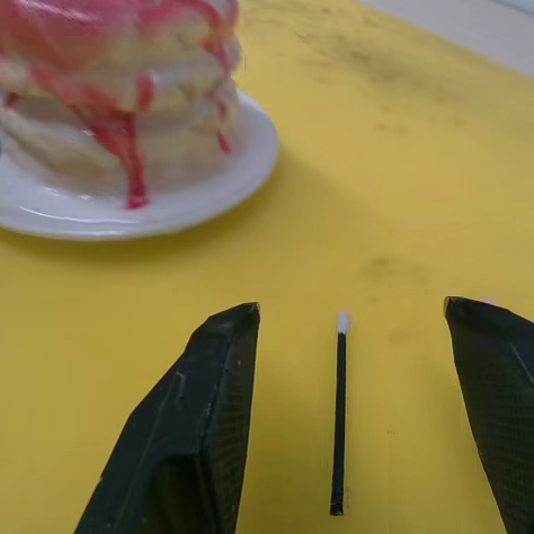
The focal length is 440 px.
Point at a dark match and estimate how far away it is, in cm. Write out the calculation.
Pixel: (339, 416)
Edges: (337, 515), (342, 313)
Apparent size = sqrt((342 - 337)^2 + (515 - 313)^2) = 202 px
Real size ≈ 5.6 cm
Depth = focal length * real size / apparent size = 440 * 5.6 / 202 = 12.2 cm
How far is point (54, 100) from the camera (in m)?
0.128
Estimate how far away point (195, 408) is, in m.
0.065
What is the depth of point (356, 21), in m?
0.359
